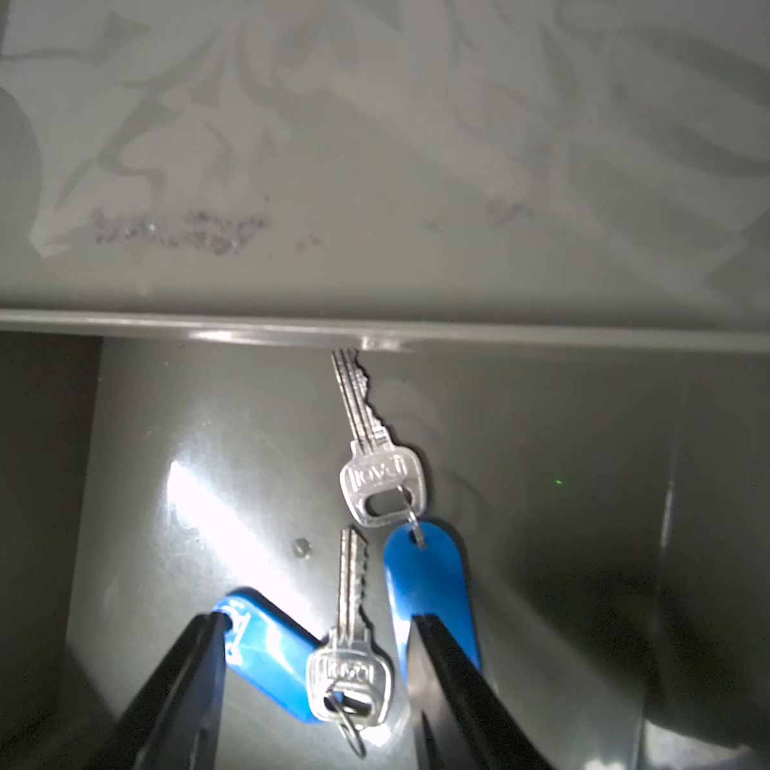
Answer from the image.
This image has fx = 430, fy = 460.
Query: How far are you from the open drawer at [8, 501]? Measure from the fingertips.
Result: 11.5 centimeters
